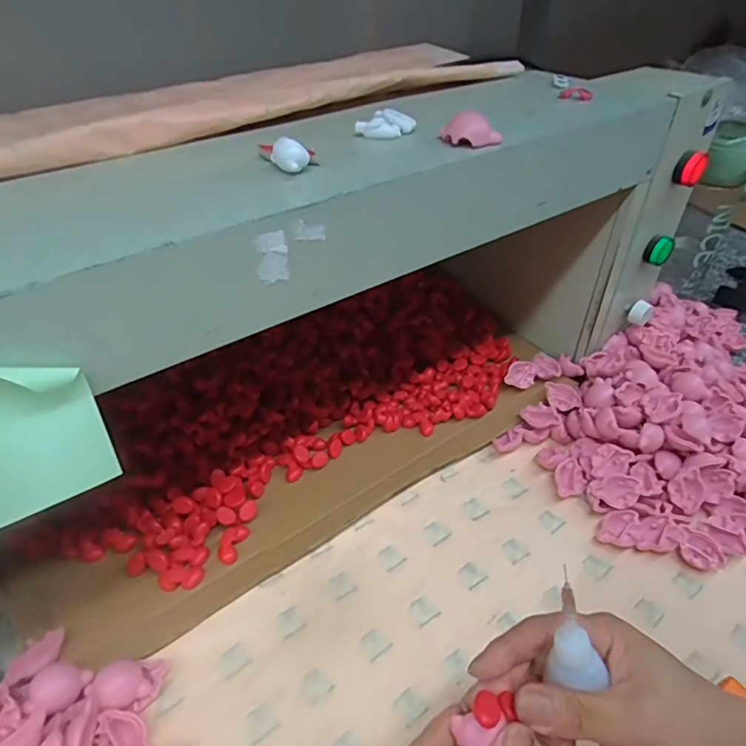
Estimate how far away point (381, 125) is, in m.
0.317
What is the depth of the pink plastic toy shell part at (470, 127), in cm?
30.2
